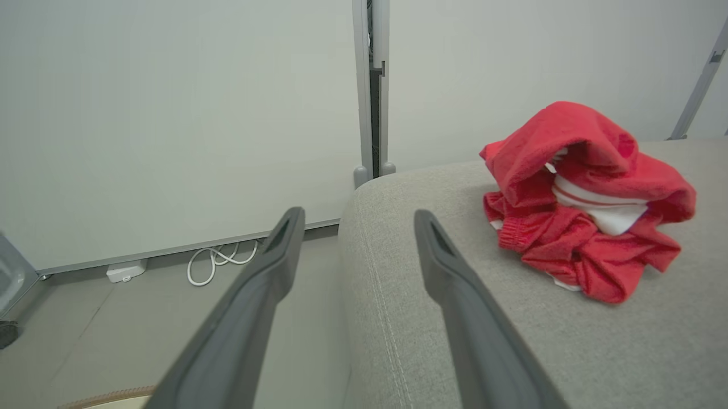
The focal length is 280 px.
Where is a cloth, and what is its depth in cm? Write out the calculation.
Pixel: (582, 213)
Edge pixels: (534, 266), (628, 134)
Size in the image = sqrt((628 - 534)^2 + (266 - 134)^2) = 162 px
True size ≈ 14.3 cm
Depth = focal length * true size / size in the image = 280 * 14.3 / 162 = 24.7 cm
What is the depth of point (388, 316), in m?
0.266
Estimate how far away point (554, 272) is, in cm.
24.4
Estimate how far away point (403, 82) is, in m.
0.660
